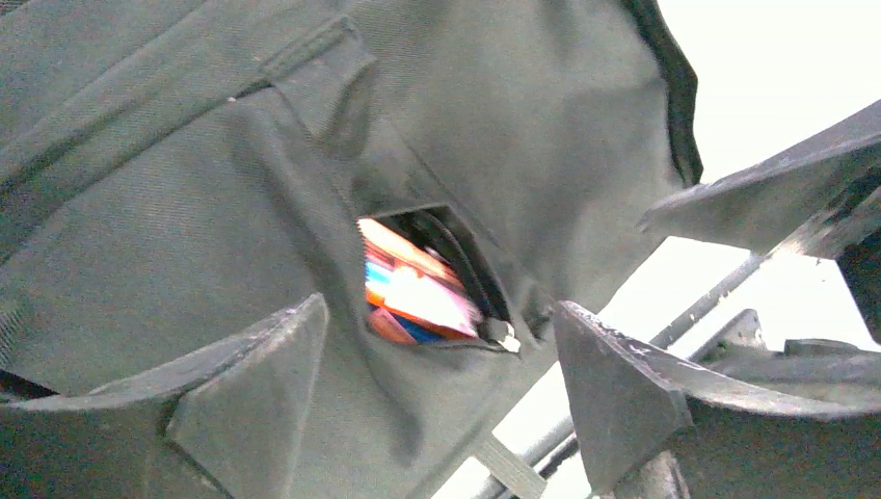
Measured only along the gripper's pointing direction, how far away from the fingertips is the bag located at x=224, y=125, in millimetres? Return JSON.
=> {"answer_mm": 61}
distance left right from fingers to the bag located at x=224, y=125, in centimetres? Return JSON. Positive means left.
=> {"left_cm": 7.9}
